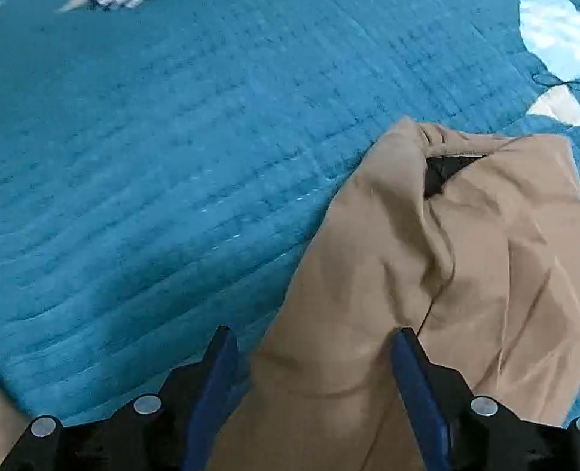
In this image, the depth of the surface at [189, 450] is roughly 6.9 cm.
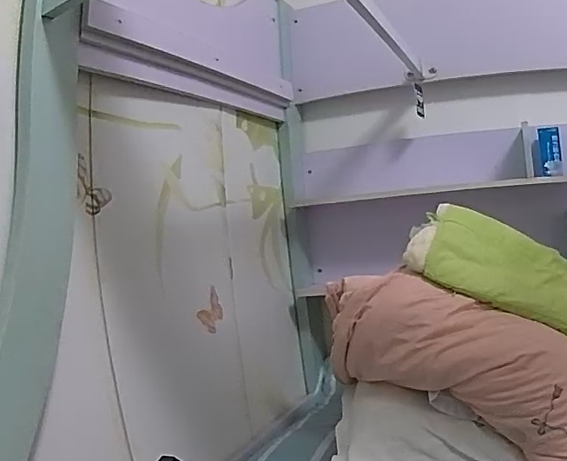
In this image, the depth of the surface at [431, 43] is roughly 131.9 cm.
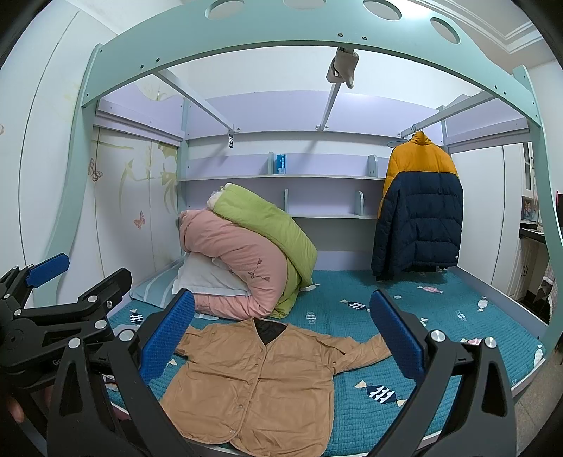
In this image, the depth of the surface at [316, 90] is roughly 118.3 cm.
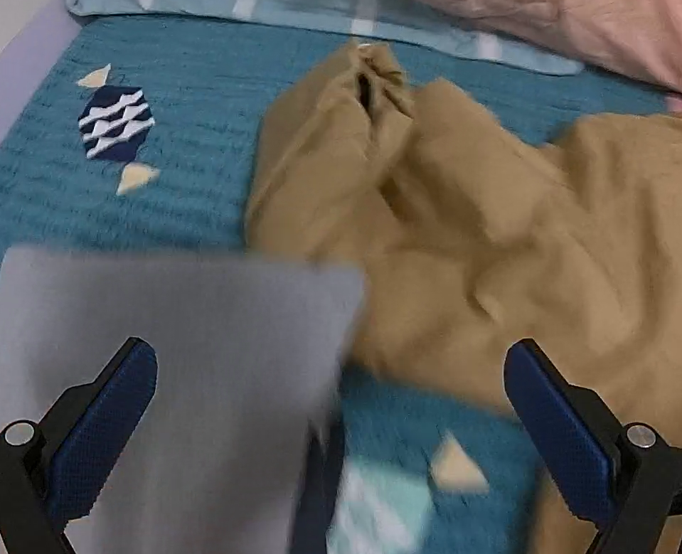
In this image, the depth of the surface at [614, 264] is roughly 22.0 cm.
